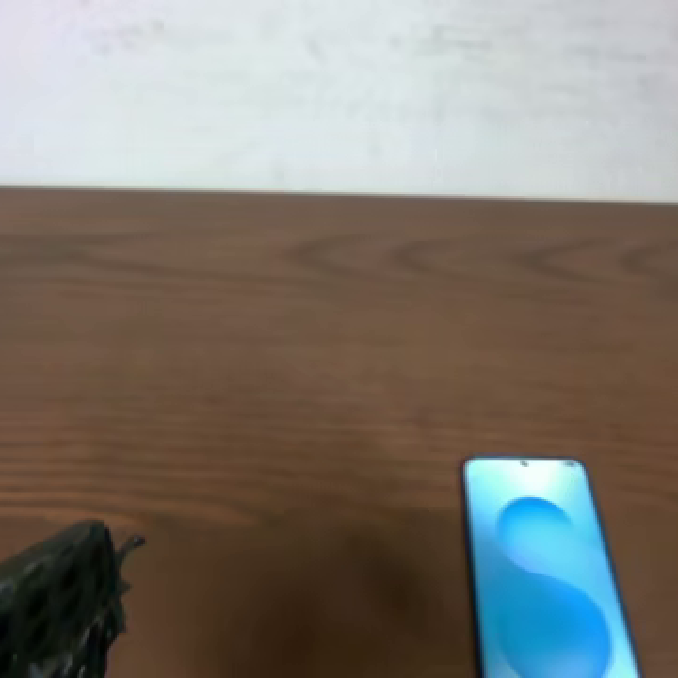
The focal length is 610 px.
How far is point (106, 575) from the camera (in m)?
0.094
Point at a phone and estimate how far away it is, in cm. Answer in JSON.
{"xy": [552, 633], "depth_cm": 29.3}
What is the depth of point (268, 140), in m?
0.541
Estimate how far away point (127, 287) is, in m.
0.465
